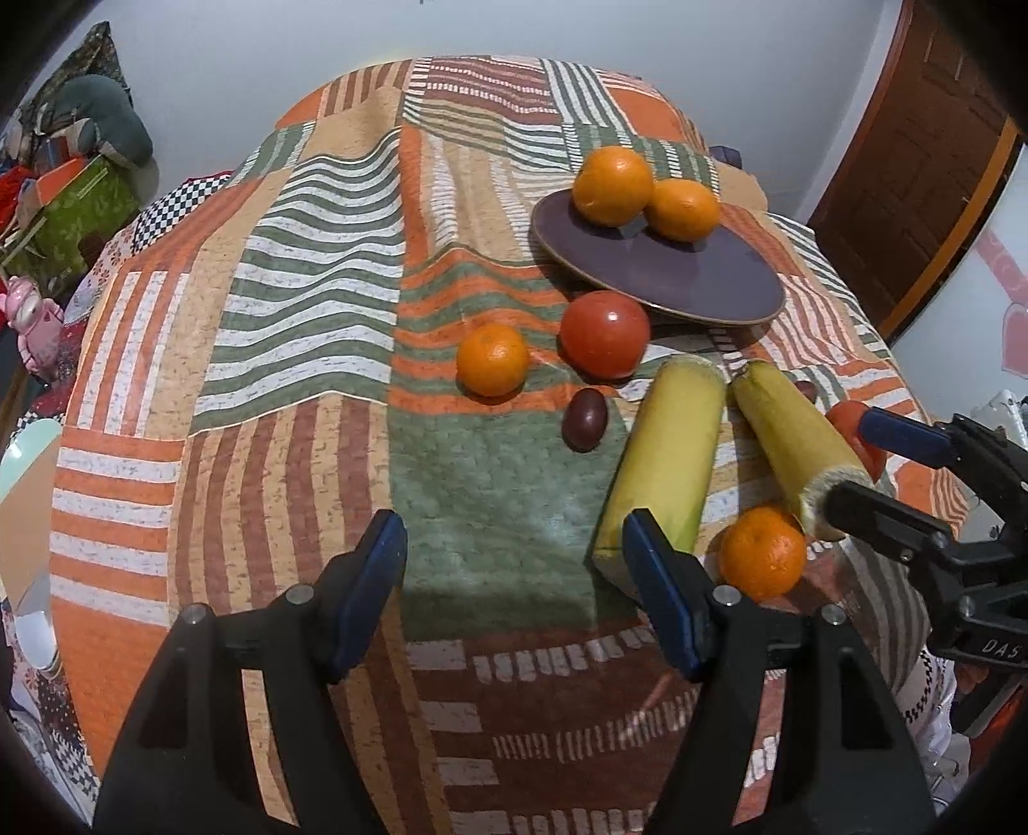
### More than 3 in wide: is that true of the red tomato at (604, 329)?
no

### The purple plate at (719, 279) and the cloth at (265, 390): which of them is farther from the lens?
When the purple plate at (719, 279) and the cloth at (265, 390) are compared by camera distance, the farther is the purple plate.

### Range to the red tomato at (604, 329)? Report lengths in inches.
The camera sees the red tomato at (604, 329) at a depth of 7.1 in.

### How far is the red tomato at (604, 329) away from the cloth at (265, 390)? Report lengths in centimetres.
The cloth at (265, 390) lies at a distance from the red tomato at (604, 329) of about 16.7 cm.

